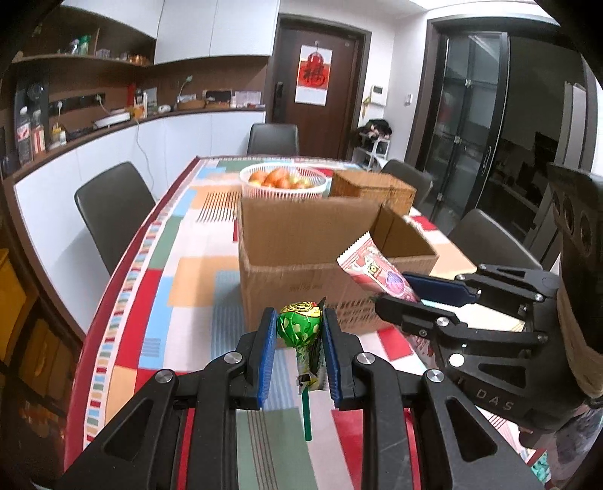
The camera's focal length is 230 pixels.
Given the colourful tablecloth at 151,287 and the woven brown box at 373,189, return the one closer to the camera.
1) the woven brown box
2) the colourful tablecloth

2

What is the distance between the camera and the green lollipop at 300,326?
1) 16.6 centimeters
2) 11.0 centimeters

2

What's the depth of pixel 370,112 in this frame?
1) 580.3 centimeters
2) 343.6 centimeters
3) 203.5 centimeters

3

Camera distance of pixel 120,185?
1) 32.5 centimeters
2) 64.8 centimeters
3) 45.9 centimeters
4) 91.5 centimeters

2

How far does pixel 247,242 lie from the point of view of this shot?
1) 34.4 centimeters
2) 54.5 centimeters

1

